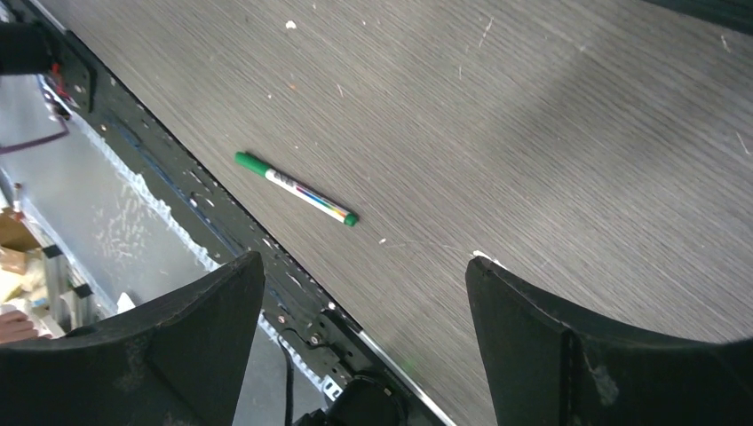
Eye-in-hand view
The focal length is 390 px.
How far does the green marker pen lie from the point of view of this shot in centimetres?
37
